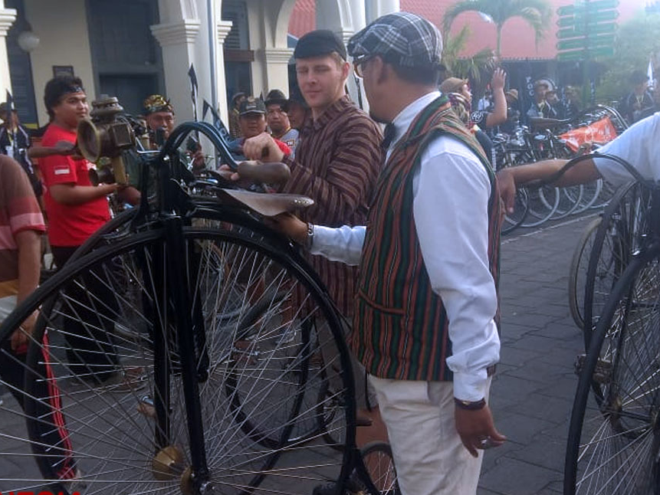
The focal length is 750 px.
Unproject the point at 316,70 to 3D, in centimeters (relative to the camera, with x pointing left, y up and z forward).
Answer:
(5, 72, 304)

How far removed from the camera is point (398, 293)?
203 centimetres

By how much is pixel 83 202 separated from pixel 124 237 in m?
2.61

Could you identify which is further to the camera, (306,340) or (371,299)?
(306,340)

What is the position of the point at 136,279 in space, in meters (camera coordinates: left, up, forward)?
(0.53, -0.09, 2.03)

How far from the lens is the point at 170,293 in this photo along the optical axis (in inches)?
78.7

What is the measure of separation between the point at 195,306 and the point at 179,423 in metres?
0.35

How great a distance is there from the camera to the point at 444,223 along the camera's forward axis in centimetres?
188

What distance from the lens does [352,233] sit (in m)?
2.37

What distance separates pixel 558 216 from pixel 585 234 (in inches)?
218

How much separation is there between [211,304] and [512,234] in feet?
26.2

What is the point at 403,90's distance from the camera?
2.11 metres

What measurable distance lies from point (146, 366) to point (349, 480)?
91 cm

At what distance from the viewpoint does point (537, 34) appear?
21.5 meters

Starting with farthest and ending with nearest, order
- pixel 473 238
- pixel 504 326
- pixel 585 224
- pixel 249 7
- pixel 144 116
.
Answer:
pixel 249 7 > pixel 585 224 > pixel 144 116 > pixel 504 326 > pixel 473 238

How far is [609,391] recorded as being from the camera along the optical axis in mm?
2701

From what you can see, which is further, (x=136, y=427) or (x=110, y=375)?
(x=110, y=375)

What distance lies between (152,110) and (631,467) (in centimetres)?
608

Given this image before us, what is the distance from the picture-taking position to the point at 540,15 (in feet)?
69.7

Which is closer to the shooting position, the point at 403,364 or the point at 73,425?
the point at 403,364

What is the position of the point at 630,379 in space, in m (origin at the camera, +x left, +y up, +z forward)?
(-1.09, -0.48, 2.79)

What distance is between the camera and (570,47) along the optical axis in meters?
14.7

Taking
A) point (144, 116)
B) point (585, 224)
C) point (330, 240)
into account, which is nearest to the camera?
point (330, 240)
